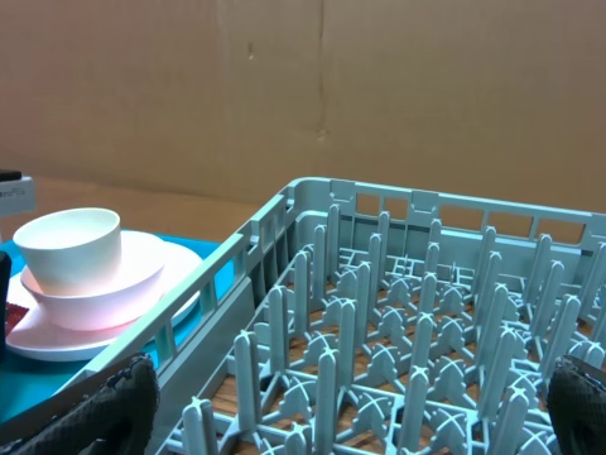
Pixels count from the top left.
Input: Where would the white cup at <68, 247> land, bottom or top, once the image is given a quarter-turn clockwise?
Output: top
Input: If a tag for the gripper must sit beside it facing away from the white cup at <68, 247>, should it go on the gripper's right or left side?
Output: right
Input: Is the pink bowl at <102, 293> closer to the image's right edge than to its left edge?
Output: no
